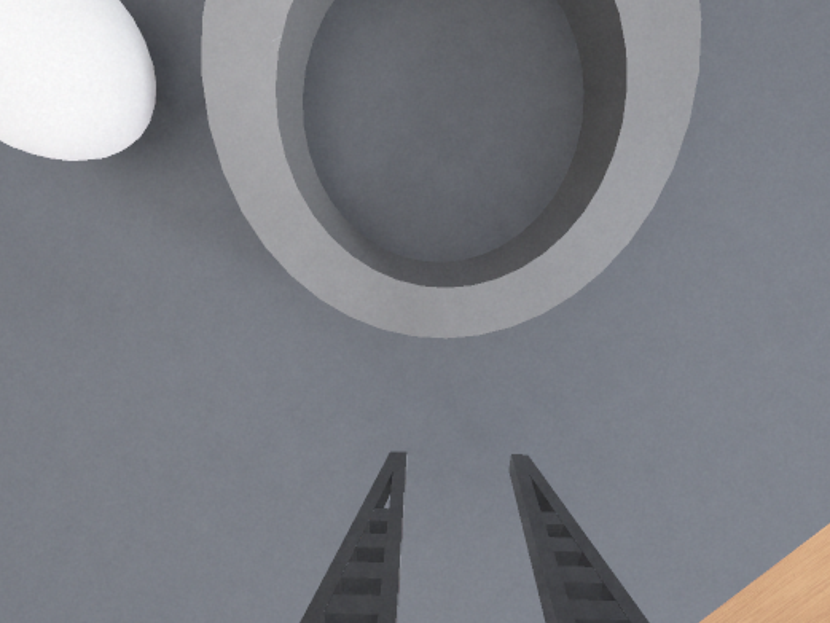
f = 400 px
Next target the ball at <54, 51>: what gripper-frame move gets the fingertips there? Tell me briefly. You'd move 0.076m left, 0.089m up and 0.009m forward.
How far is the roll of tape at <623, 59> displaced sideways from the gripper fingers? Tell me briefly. I'd say 0.033m right.
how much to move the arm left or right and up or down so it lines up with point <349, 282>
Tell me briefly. 0.029m left and 0.041m up.
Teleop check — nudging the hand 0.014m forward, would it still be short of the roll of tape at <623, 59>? yes
